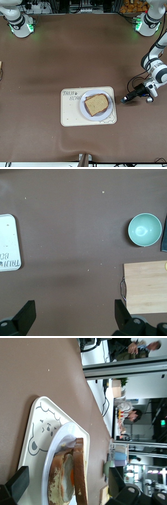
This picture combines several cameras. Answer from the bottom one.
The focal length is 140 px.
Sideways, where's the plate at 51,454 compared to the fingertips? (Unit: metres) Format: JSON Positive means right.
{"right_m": -0.036}
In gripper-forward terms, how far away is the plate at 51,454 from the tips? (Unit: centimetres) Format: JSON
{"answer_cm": 7.6}
